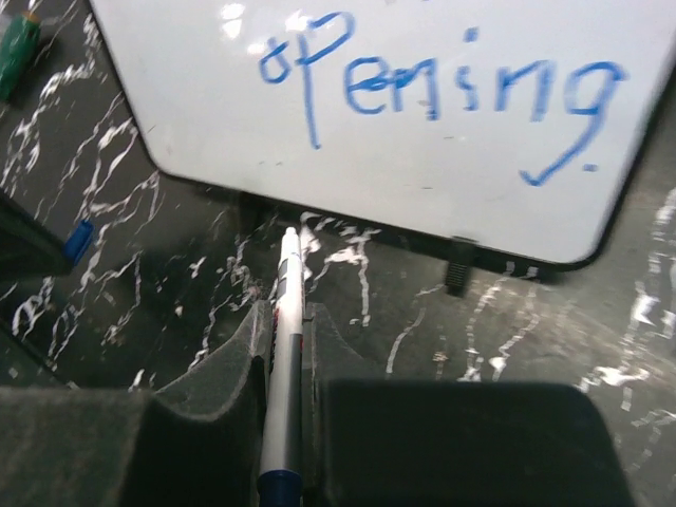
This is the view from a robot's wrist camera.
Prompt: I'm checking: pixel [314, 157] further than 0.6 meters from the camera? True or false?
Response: False.

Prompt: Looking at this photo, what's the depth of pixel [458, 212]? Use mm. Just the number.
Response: 244

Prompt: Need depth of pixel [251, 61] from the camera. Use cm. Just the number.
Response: 23.7

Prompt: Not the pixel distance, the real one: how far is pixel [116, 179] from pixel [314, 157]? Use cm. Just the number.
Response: 21.0

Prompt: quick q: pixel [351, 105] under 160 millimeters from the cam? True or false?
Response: False.

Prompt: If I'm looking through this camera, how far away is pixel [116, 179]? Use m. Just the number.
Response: 0.379

